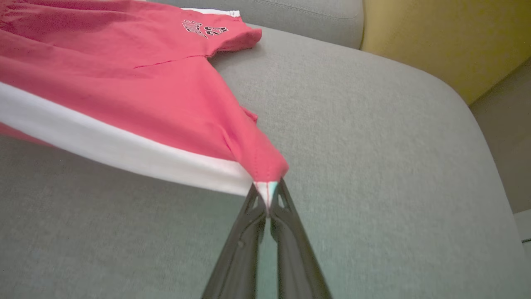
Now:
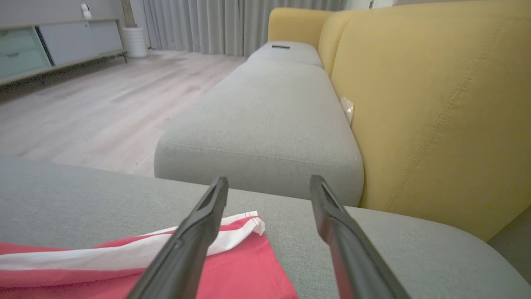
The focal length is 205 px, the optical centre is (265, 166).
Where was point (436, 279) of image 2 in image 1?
[393, 88]
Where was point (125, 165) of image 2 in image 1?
hidden
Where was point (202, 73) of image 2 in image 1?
out of view
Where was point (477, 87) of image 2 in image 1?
out of view
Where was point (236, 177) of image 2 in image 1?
hidden
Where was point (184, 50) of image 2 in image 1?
out of view
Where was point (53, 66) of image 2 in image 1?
out of view
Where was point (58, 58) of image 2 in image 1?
out of view
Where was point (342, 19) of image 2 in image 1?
out of view
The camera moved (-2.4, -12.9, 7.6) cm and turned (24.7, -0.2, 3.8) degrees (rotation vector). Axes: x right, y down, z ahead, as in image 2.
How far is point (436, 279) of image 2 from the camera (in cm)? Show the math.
Same point in image 1: (393, 88)
Lens distortion: too large to triangulate
Estimated depth ≈ 23.9 cm
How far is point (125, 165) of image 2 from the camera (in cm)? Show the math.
Same point in image 1: hidden, so can't triangulate
Estimated depth ≈ 94.3 cm
